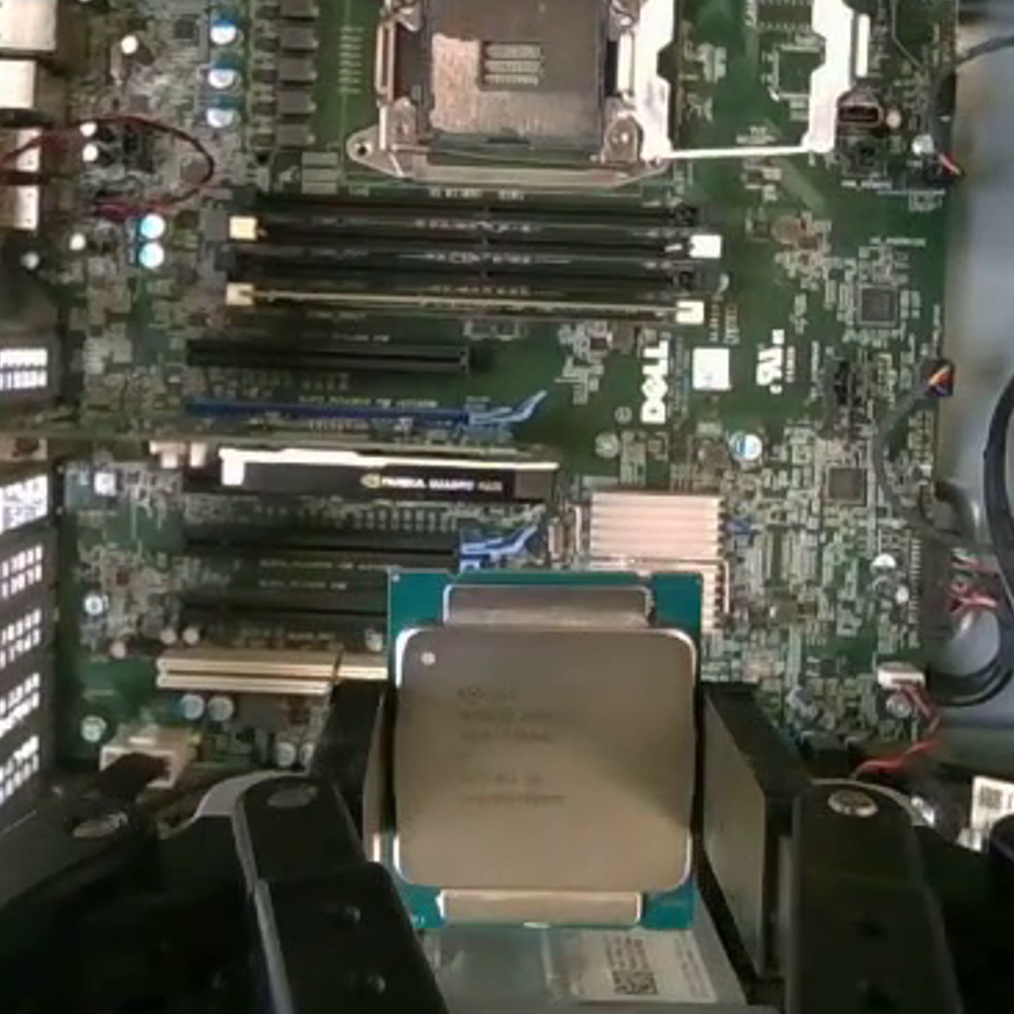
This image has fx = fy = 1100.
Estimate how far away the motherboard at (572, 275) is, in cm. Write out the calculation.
True size ≈ 29.4 cm
Endpoints: (40, 265), (943, 283)
Size in the image = √((943 − 40)² + (283 − 265)²) = 903 px
Depth = focal length × true size / size in the image = 1100 × 29.4 / 903 = 35.8 cm
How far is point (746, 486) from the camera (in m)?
0.358
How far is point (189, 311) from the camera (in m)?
0.356
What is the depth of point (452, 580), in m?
0.160
